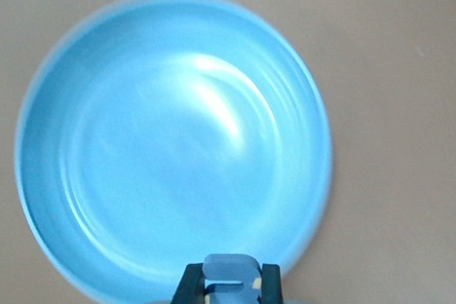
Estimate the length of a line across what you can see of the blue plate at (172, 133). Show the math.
Real size: about 19.8 cm
Edge pixels: (18, 186), (323, 104)
Size in the image = sqrt((323 - 18)^2 + (186 - 104)^2) = 316 px
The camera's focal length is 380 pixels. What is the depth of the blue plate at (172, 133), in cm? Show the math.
Depth = focal length * real size / size in the image = 380 * 19.8 / 316 = 23.8 cm
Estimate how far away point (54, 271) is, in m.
0.260
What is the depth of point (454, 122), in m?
0.242
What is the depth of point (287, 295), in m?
0.244
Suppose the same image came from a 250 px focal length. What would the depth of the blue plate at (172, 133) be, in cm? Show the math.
Depth = focal length * real size / size in the image = 250 * 19.8 / 316 = 15.7 cm
